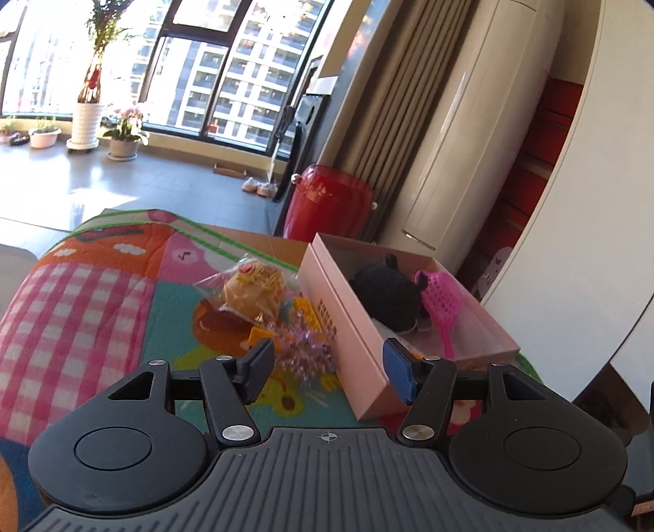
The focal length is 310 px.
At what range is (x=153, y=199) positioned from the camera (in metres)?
1.583

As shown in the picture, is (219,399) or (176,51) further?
(176,51)

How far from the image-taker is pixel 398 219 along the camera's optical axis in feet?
3.521

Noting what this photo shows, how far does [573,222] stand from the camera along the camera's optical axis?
606 millimetres

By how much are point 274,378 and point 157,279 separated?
0.503ft

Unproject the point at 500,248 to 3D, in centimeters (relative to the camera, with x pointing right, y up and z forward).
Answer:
(67.1, 8.7, 108.0)

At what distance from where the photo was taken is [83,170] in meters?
1.544

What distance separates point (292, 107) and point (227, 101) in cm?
65.4

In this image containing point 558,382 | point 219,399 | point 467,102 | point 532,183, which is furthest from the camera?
point 532,183

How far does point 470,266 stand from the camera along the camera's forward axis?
1.192 meters

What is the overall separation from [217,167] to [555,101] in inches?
92.57

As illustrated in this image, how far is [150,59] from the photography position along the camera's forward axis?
1.820m

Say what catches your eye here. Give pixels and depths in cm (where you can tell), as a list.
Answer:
- yellow toy block (308,313)
- purple sparkly tuft (304,350): 24.8 cm

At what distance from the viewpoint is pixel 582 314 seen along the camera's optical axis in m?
0.556

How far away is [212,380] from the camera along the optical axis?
3.27 inches

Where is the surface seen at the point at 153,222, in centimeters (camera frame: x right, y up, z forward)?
(-23.3, 6.3, 35.0)

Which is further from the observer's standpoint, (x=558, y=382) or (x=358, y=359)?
(x=558, y=382)

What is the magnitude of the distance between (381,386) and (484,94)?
96.3 cm
